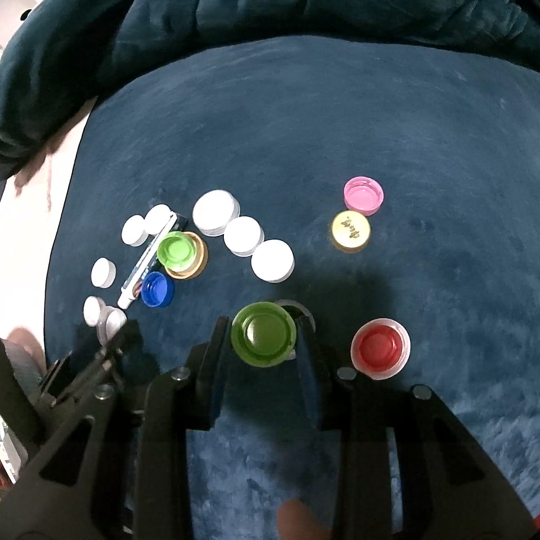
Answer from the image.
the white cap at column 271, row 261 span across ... 31 millimeters.
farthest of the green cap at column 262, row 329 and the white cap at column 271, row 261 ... The white cap.
